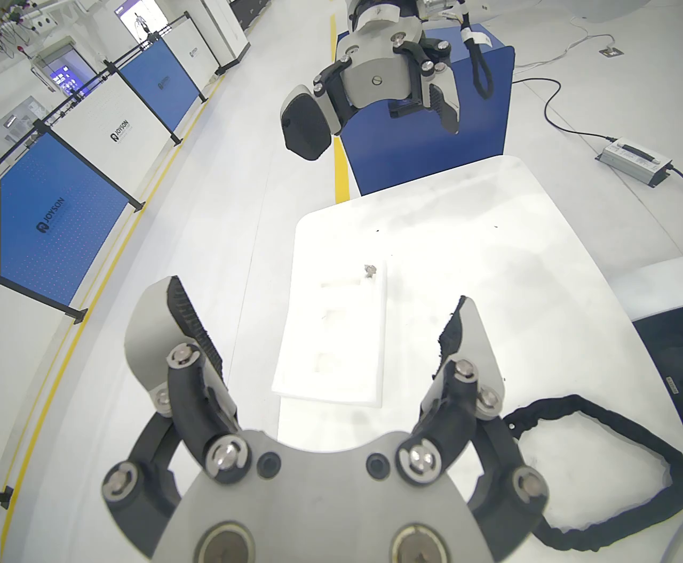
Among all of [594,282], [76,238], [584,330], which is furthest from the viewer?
[76,238]

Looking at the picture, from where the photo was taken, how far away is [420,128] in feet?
2.055

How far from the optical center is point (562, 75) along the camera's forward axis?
1549mm

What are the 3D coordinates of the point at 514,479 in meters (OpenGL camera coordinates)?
(0.047, -0.048, -0.059)

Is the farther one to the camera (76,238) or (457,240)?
(76,238)

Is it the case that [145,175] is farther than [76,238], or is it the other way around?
[145,175]

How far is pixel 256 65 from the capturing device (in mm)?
4426

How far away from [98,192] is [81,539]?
9.882 ft

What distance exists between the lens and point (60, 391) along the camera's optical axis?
184.3 centimetres

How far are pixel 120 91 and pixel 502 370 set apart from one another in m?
4.759

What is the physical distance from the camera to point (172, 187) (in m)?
3.007

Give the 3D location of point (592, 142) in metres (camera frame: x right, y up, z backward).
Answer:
(1.397, 0.758, -1.220)

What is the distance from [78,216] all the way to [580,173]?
12.882 ft

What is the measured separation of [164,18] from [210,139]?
3.032m

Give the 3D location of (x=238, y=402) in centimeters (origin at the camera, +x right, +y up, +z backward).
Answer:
(-43.5, -57.1, -123.4)

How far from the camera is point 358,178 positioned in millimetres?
767

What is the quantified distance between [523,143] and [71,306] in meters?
3.767

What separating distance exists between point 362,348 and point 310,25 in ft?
21.181

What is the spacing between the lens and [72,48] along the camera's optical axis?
2868 mm

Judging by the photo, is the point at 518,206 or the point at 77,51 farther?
the point at 77,51

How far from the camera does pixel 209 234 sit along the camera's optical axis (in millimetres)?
2121

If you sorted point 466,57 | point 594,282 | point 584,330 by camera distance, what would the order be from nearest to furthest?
1. point 584,330
2. point 594,282
3. point 466,57

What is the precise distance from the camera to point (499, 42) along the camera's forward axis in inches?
19.47
